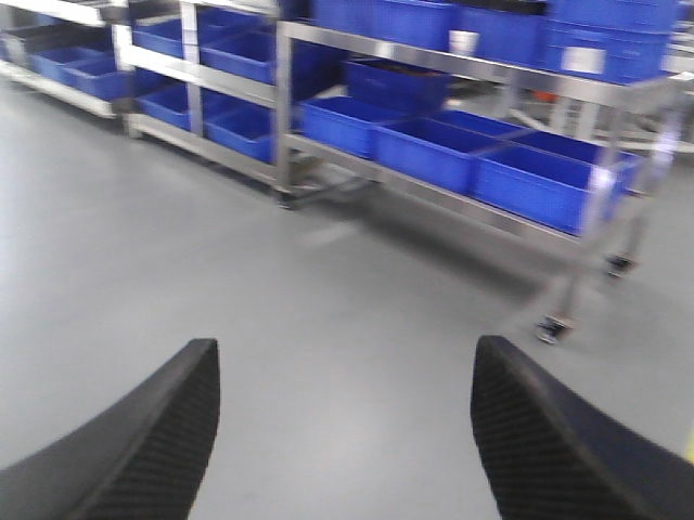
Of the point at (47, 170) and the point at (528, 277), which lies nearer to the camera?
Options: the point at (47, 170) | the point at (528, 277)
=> the point at (528, 277)
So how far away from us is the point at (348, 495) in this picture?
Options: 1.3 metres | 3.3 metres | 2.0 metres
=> 1.3 metres
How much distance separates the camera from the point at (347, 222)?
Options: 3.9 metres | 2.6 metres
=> 2.6 metres
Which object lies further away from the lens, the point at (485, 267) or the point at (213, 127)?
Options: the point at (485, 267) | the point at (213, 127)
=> the point at (213, 127)
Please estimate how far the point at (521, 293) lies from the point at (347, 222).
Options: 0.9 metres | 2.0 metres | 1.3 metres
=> 0.9 metres
